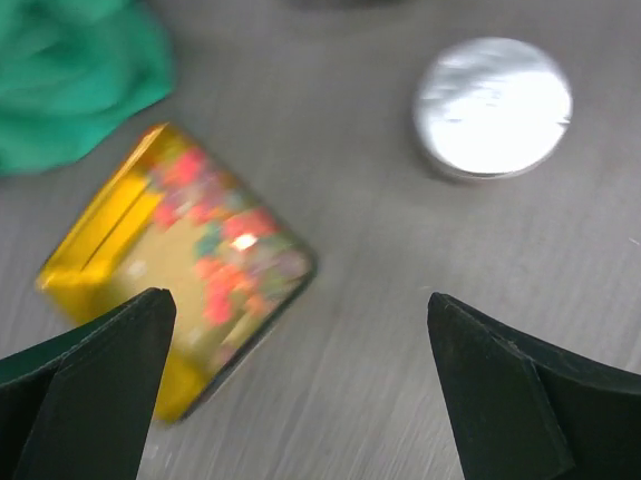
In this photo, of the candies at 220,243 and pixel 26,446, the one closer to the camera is pixel 26,446.
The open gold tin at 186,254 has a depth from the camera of 37 centimeters.
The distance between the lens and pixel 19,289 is 41 centimeters.
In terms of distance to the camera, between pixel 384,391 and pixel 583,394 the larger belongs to pixel 384,391.
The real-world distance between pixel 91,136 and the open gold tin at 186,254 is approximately 14 centimeters.
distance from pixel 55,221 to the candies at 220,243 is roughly 18 centimeters
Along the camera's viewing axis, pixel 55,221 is 41 centimeters out.
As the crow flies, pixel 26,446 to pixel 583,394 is 9 centimeters.
